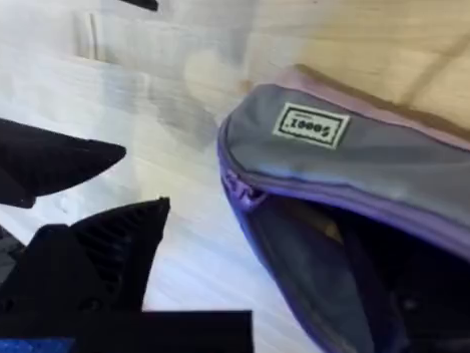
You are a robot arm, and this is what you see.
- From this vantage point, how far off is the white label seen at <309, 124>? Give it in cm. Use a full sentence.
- From where the picture was taken, the white label seen at <309, 124> is about 20.1 centimetres away.
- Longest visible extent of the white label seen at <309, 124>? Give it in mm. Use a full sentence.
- The object referred to as the white label seen at <309, 124> is roughly 38 millimetres long.
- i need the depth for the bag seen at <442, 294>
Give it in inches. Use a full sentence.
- The camera is separated from the bag seen at <442, 294> by 3.5 inches.
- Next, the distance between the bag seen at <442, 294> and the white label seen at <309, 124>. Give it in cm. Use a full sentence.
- Going straight from the bag seen at <442, 294> to the white label seen at <309, 124> covers 12.6 centimetres.
